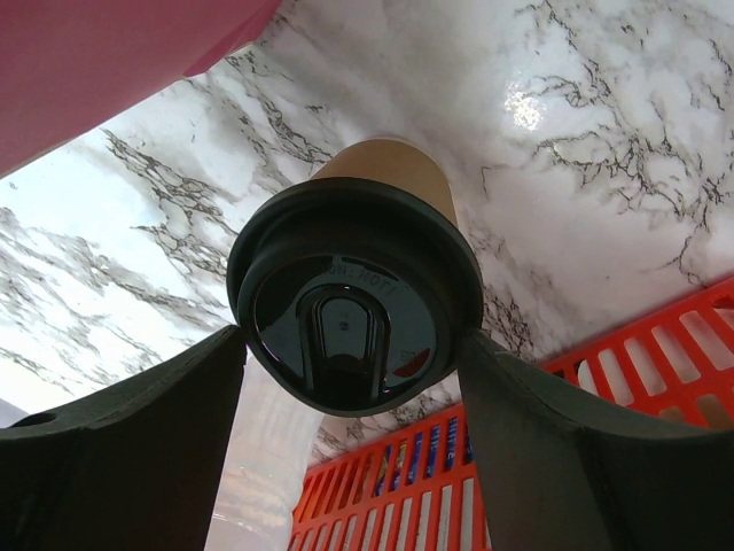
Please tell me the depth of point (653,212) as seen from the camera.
213 mm
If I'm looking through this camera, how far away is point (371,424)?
347 mm
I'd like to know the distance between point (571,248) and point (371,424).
201 mm
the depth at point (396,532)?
256 mm
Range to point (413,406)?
326 mm
